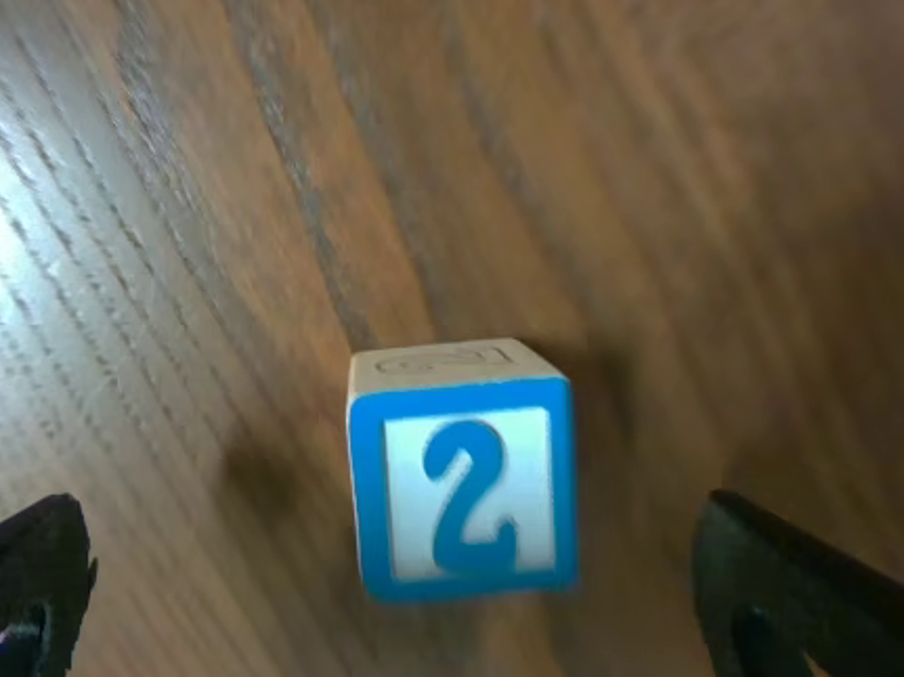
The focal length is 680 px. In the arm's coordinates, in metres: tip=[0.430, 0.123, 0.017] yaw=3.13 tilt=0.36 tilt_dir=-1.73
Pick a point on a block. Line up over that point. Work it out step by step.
Block: pixel (458, 405)
Going straight down, the gripper lands at: (377, 546)
Error right in the image: about 0.011 m
Error up in the image: about 0.021 m
Image right, in the arm's axes = (cos(yaw), sin(yaw)) = (cos(3.13), sin(3.13)) = (-1.000, 0.012)
Image up, in the arm's axes = (-sin(yaw), cos(yaw)) = (-0.012, -1.000)
Move = error right * image right + error up * image up = 0.011 * (-1.000, 0.012) + 0.021 * (-0.012, -1.000) = (-0.011, -0.021) m
Target = tip + move = (0.430, 0.123) + (-0.011, -0.021) = (0.419, 0.102) m
Distance to move = sqrt((-0.011)^2 + (-0.021)^2) = 0.024 m
Lined up already (within 0.02 m)? 0.024 >= 0.02, so no
